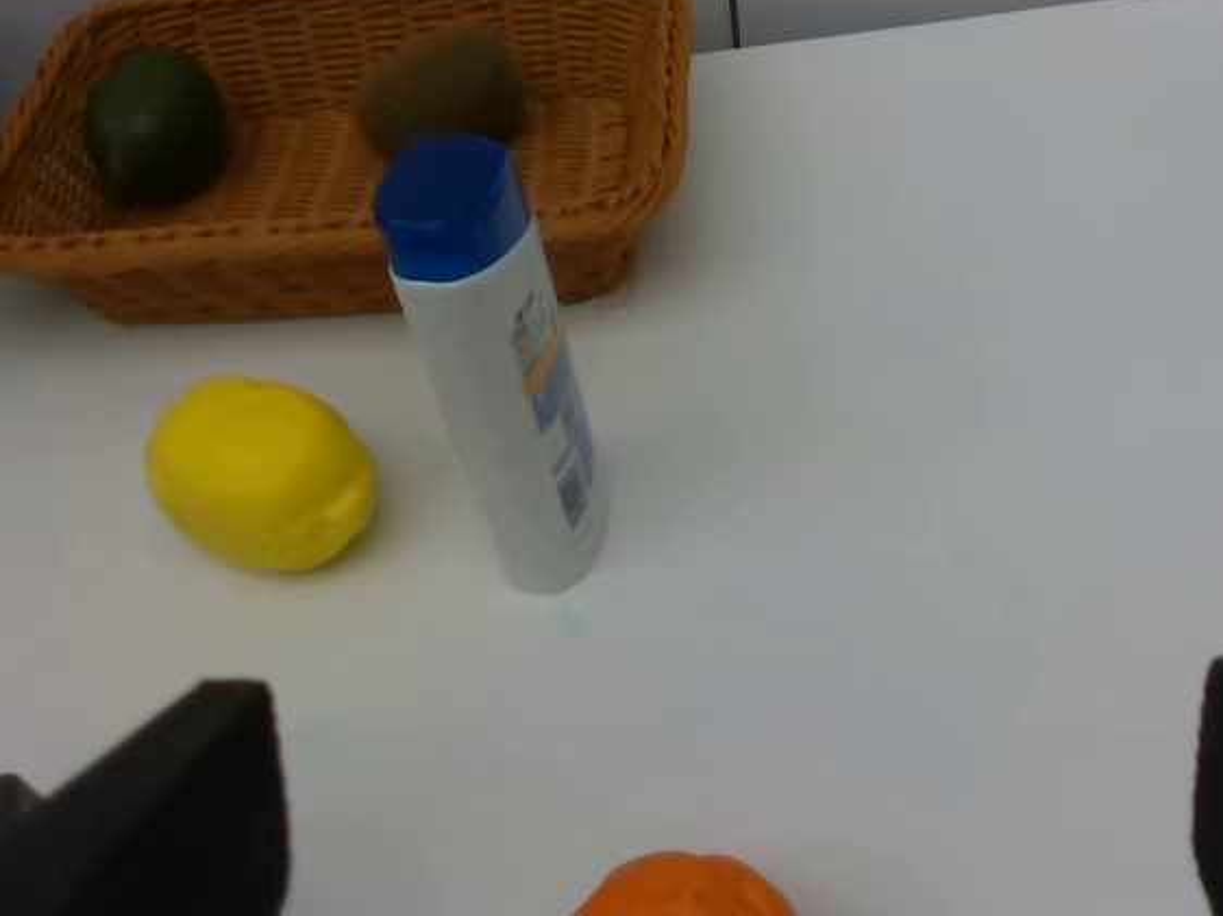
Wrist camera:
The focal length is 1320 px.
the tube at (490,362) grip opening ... 4 cm
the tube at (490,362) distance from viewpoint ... 38 cm
